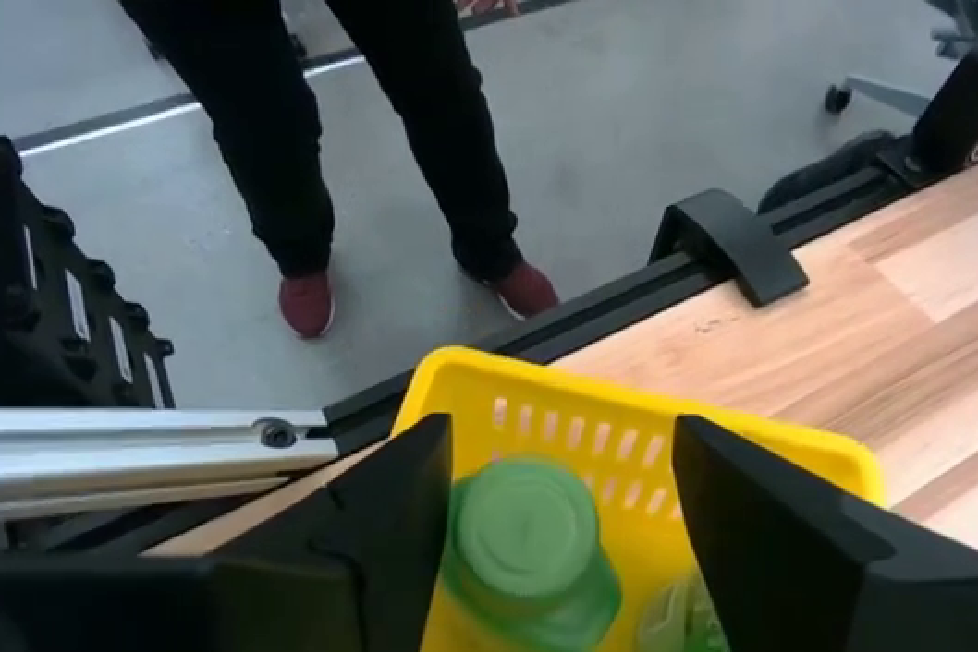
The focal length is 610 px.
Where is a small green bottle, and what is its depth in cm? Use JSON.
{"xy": [529, 575], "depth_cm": 9.0}
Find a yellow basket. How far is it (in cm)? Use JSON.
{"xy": [529, 409], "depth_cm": 15.1}
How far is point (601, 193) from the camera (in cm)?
149.1
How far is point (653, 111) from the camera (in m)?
1.660
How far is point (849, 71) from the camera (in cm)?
175.5
